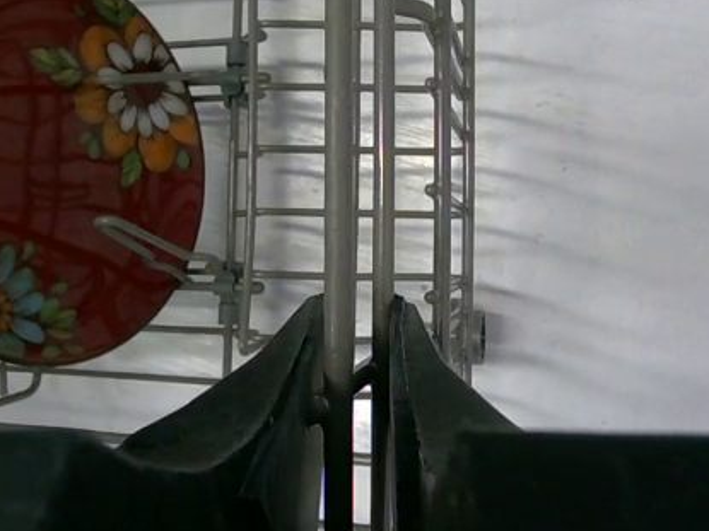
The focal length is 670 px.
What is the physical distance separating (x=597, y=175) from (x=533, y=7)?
0.297 feet

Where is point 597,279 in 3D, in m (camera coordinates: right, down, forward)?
(0.120, 0.007, 0.328)

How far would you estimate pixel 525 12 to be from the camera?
330 mm

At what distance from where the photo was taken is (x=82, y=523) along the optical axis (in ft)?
0.121

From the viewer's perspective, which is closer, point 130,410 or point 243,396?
point 243,396

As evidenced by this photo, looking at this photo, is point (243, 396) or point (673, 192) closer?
point (243, 396)

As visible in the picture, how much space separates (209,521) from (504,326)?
304mm

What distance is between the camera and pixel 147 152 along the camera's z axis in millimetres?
284

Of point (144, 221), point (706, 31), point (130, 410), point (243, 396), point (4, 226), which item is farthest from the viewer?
point (130, 410)

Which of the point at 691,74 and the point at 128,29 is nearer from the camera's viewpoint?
the point at 128,29

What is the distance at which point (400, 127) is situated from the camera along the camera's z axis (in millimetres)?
343

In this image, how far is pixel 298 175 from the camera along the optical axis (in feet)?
1.174

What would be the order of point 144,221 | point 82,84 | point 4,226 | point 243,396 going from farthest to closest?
point 144,221, point 82,84, point 4,226, point 243,396

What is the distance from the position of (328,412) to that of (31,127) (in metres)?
0.181

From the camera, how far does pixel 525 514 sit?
0.032 m

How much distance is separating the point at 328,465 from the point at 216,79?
248 millimetres

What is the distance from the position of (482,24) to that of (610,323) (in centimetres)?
16.4

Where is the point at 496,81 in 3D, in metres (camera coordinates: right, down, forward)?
(0.072, -0.094, 0.336)

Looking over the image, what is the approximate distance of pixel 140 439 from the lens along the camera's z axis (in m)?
0.075

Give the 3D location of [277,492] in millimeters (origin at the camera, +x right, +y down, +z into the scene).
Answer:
(-8, 25, 74)

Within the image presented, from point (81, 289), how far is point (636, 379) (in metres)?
0.256

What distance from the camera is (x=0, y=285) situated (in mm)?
237

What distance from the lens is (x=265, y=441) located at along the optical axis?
78 mm
